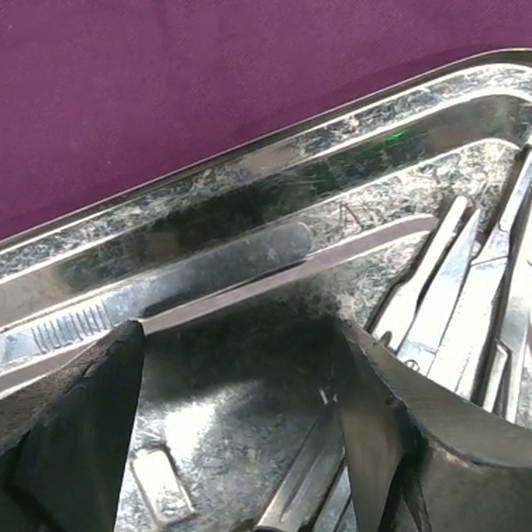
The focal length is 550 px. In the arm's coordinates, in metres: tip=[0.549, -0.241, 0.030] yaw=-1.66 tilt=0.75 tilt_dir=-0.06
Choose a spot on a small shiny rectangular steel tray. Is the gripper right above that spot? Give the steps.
Small shiny rectangular steel tray: pixel (293, 228)
Spot straight below the gripper: (240, 322)
Error right in the image: about 0.015 m
Error up in the image: about 0.026 m
Image right, in the arm's axes = (cos(yaw), sin(yaw)) = (cos(-1.66), sin(-1.66)) = (-0.089, -0.996)
Image up, in the arm's axes = (-sin(yaw), cos(yaw)) = (0.996, -0.089)
Move = error right * image right + error up * image up = 0.015 * (-0.089, -0.996) + 0.026 * (0.996, -0.089) = (0.025, -0.017) m
Target = tip + move = (0.549, -0.241) + (0.025, -0.017) = (0.574, -0.258) m
Distance to move = sqrt(0.025^2 + (-0.017)^2) = 0.030 m
Lined up (within 0.02 m)? 0.030 >= 0.02, so no
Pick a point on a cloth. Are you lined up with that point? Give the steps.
Cloth: pixel (17, 69)
Spot straight below the gripper: (240, 322)
Error right in the image: about -0.059 m
Error up in the image: about 0.069 m
Image right, in the arm's axes = (cos(yaw), sin(yaw)) = (cos(-1.66), sin(-1.66)) = (-0.089, -0.996)
Image up, in the arm's axes = (-sin(yaw), cos(yaw)) = (0.996, -0.089)
Move = error right * image right + error up * image up = -0.059 * (-0.089, -0.996) + 0.069 * (0.996, -0.089) = (0.074, 0.053) m
Target = tip + move = (0.549, -0.241) + (0.074, 0.053) = (0.623, -0.188) m
Distance to move = sqrt(0.074^2 + 0.053^2) = 0.091 m
Lined up (within 0.02 m)? 0.091 >= 0.02, so no
